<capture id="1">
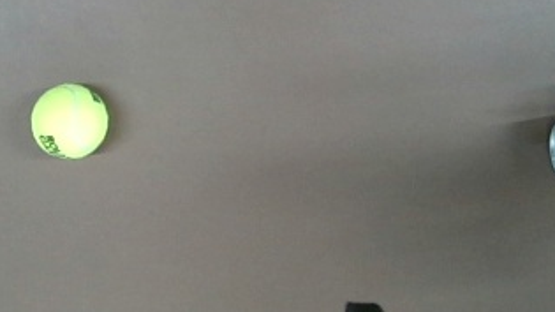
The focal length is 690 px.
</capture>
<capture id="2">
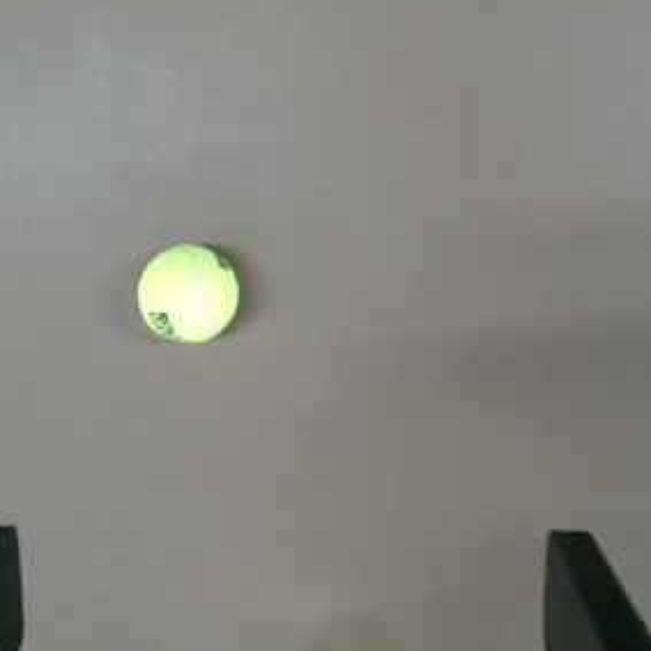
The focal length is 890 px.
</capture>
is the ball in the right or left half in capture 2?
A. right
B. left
B
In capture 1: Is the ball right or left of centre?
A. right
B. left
B
